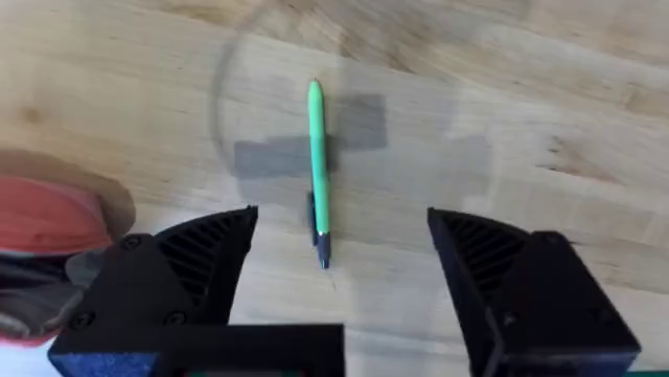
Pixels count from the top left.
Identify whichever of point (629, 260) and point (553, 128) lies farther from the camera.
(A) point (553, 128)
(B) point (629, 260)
(B) point (629, 260)
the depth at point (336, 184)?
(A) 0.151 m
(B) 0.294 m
(B) 0.294 m
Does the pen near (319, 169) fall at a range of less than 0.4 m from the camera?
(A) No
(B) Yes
(B) Yes
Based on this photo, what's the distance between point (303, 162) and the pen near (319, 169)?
0.014 m
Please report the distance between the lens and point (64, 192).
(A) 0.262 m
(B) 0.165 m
(A) 0.262 m
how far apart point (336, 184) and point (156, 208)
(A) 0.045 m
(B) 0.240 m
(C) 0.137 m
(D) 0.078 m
(C) 0.137 m
